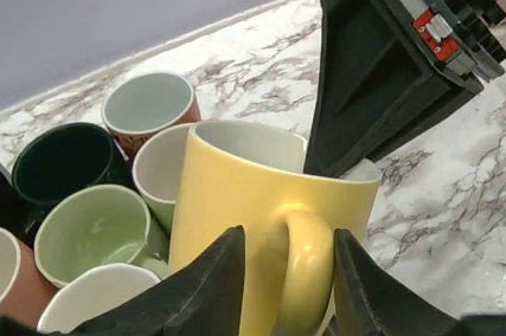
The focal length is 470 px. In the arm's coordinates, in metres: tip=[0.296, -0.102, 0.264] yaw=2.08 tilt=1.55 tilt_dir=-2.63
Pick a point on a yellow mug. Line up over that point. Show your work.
Yellow mug: at (243, 178)
Going straight down, the gripper lands at: (288, 239)
Error right in the image: about -0.015 m
Error up in the image: about 0.022 m
Image right, in the arm's axes = (cos(yaw), sin(yaw)) = (cos(2.08), sin(2.08)) = (-0.487, 0.873)
Image up, in the arm's axes = (-sin(yaw), cos(yaw)) = (-0.873, -0.487)
Move = error right * image right + error up * image up = -0.015 * (-0.487, 0.873) + 0.022 * (-0.873, -0.487) = (-0.012, -0.024) m
New position = tip + move = (0.296, -0.102) + (-0.012, -0.024) = (0.284, -0.126) m
Length of the move = sqrt((-0.012)^2 + (-0.024)^2) = 0.027 m
Already lined up (within 0.02 m)? 0.027 >= 0.02, so no
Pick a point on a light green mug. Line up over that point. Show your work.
Light green mug: at (104, 225)
Going straight down, the gripper lands at: (288, 239)
Error right in the image: about -0.186 m
Error up in the image: about 0.139 m
Image right, in the arm's axes = (cos(yaw), sin(yaw)) = (cos(2.08), sin(2.08)) = (-0.487, 0.873)
Image up, in the arm's axes = (-sin(yaw), cos(yaw)) = (-0.873, -0.487)
Move = error right * image right + error up * image up = -0.186 * (-0.487, 0.873) + 0.139 * (-0.873, -0.487) = (-0.031, -0.230) m
New position = tip + move = (0.296, -0.102) + (-0.031, -0.230) = (0.265, -0.332) m
Length of the move = sqrt((-0.031)^2 + (-0.230)^2) = 0.232 m
Already lined up (within 0.02 m)? 0.232 >= 0.02, so no
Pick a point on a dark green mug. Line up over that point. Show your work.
Dark green mug: at (77, 156)
Going straight down, the gripper lands at: (288, 239)
Error right in the image: about -0.227 m
Error up in the image: about 0.210 m
Image right, in the arm's axes = (cos(yaw), sin(yaw)) = (cos(2.08), sin(2.08)) = (-0.487, 0.873)
Image up, in the arm's axes = (-sin(yaw), cos(yaw)) = (-0.873, -0.487)
Move = error right * image right + error up * image up = -0.227 * (-0.487, 0.873) + 0.210 * (-0.873, -0.487) = (-0.073, -0.300) m
New position = tip + move = (0.296, -0.102) + (-0.073, -0.300) = (0.223, -0.402) m
Length of the move = sqrt((-0.073)^2 + (-0.300)^2) = 0.309 m
Already lined up (within 0.02 m)? 0.309 >= 0.02, so no
